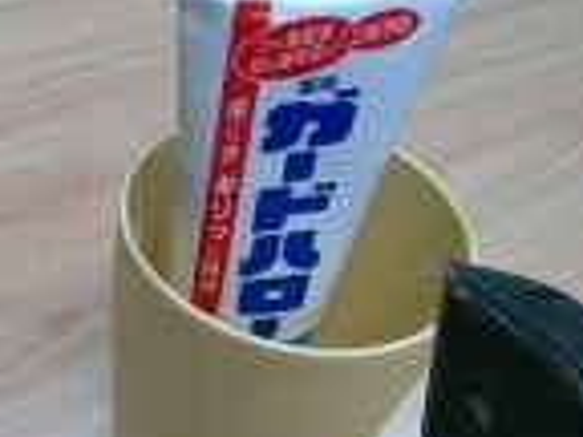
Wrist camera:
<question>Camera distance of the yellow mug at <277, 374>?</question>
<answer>191 mm</answer>
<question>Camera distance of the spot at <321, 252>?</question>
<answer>222 mm</answer>
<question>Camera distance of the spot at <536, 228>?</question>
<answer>403 mm</answer>
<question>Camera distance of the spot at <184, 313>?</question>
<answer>190 mm</answer>
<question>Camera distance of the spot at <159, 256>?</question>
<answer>237 mm</answer>
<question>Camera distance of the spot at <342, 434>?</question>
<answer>215 mm</answer>
